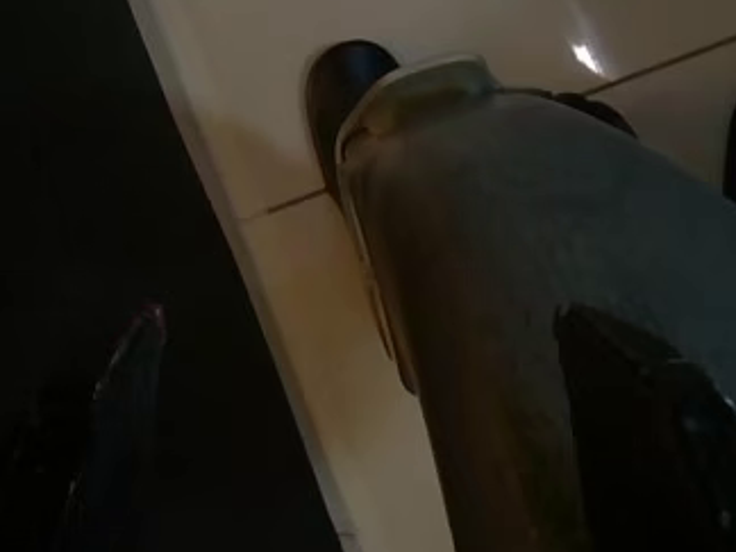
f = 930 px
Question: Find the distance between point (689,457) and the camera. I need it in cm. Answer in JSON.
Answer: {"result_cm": 8}

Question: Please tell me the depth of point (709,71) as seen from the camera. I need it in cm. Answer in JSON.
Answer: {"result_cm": 62}

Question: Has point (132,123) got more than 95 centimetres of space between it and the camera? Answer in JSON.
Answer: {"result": false}

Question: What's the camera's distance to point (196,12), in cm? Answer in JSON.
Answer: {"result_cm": 57}

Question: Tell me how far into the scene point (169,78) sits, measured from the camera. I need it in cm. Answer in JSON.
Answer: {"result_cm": 57}

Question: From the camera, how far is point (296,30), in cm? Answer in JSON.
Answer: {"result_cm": 58}

